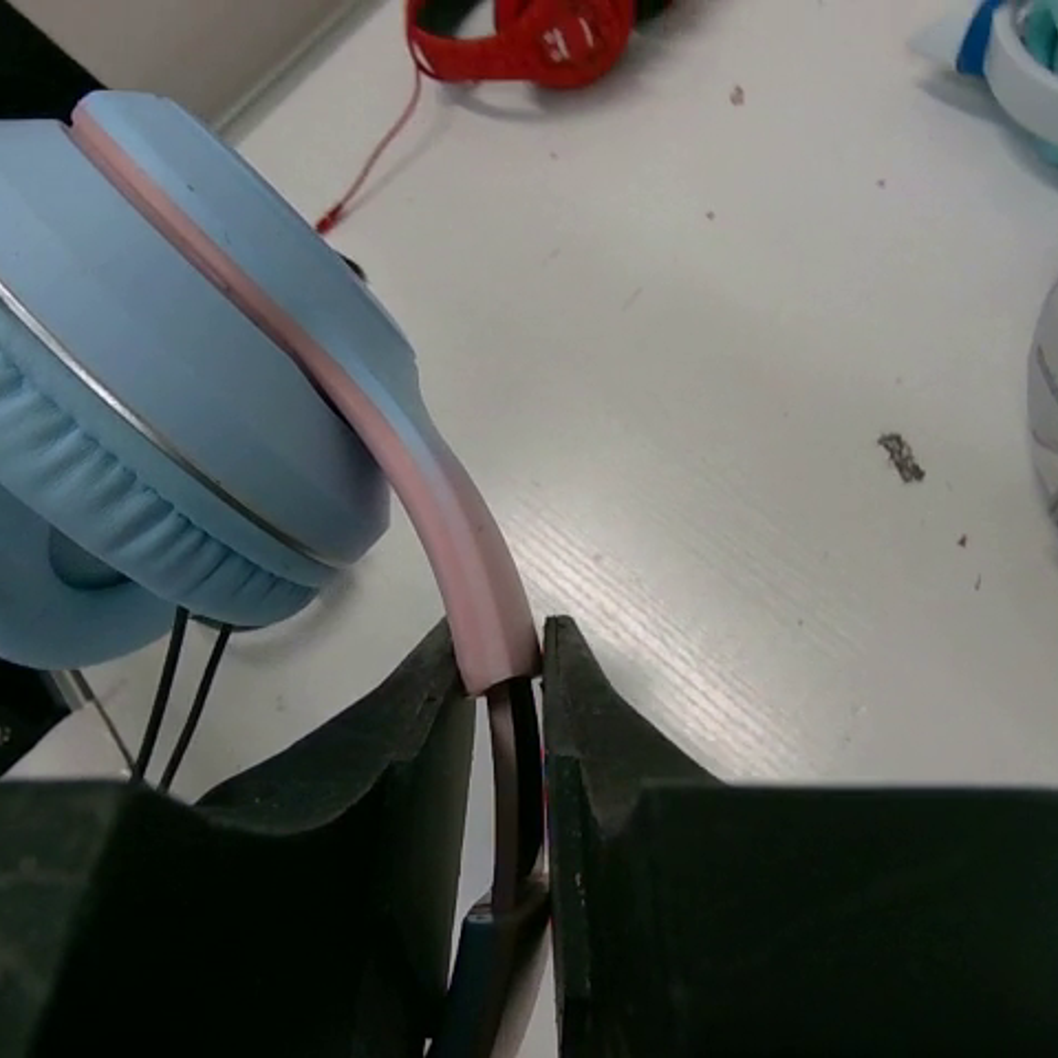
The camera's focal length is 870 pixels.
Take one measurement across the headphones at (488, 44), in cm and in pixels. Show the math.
Physical span ≈ 14.4 cm
Endpoints: (411, 44), (627, 44)
Span in pixels = 627 - 411 = 216 px
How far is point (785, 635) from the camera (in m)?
0.390
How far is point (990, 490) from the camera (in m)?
0.387
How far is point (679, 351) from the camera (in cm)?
46.7
